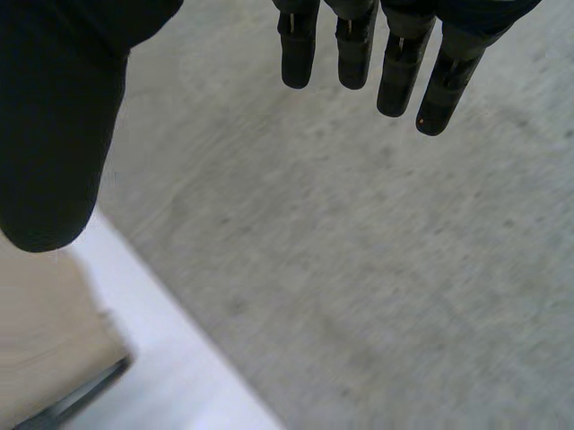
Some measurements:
How much distance separates the camera from the spot at pixel column 246, row 205? (Unit: centimeters) Leave out the unit.
56
How much distance separates the camera from the spot at pixel column 172, row 92? (Unit: centimeters) Leave out the unit.
60
How much distance separates the camera from the spot at pixel column 335, row 289? (Unit: centimeters) Leave out the unit.
53
How much distance separates the camera from the spot at pixel column 566, row 326? (Unit: centimeters) Leave out the unit.
47
How much distance separates the camera from the spot at pixel column 432, row 362? (Unit: centimeters) Leave out the unit.
50
How much distance separates the camera from the spot at pixel column 198, row 181? (Unit: centimeters) Leave out the unit.
58
Tell me the distance between the spot at pixel column 172, row 92 and the spot at pixel column 243, row 358. (Unit: centimeters) Leave out the unit.
45
Find the distance between the spot at pixel column 243, row 358 and the camera. (Unit: centimeters) Leave out the unit.
54
